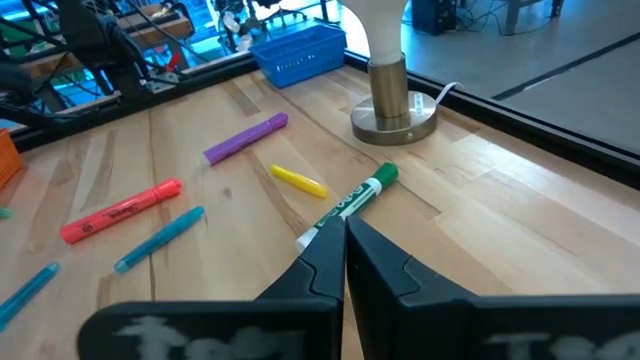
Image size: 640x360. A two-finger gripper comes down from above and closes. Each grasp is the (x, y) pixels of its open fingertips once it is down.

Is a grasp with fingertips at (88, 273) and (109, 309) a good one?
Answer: No

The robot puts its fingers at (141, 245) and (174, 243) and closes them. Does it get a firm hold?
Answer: No

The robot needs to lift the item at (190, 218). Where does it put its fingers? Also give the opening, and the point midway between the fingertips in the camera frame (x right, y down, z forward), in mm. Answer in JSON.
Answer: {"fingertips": [[144, 231], [162, 263]], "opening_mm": 58, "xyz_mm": [-151, 64, 297]}

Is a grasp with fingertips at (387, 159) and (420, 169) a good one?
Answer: No

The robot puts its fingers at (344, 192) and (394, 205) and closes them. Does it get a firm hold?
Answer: Yes

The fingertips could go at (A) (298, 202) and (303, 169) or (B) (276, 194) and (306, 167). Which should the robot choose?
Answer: B

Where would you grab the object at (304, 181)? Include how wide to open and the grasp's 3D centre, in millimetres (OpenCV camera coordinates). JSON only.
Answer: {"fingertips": [[286, 191], [308, 174]], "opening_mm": 31, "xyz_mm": [-20, 6, 330]}

